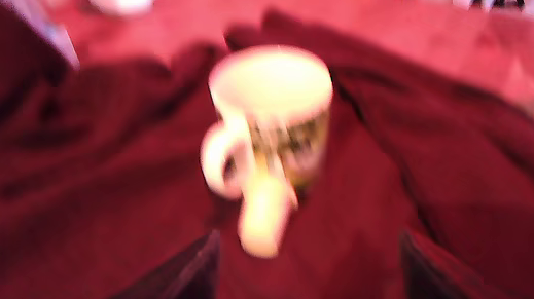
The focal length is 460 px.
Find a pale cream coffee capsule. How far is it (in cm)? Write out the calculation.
Position in the image: (269, 195)
Endpoints: (247, 252), (278, 178)
Span in the image = sqrt((278 - 247)^2 + (252 - 178)^2) = 80 px
True span: about 5.2 cm
Depth = focal length * true span / span in the image = 460 * 5.2 / 80 = 29.9 cm
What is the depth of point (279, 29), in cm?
49.5
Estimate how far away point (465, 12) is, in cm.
57.0
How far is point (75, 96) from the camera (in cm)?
40.0
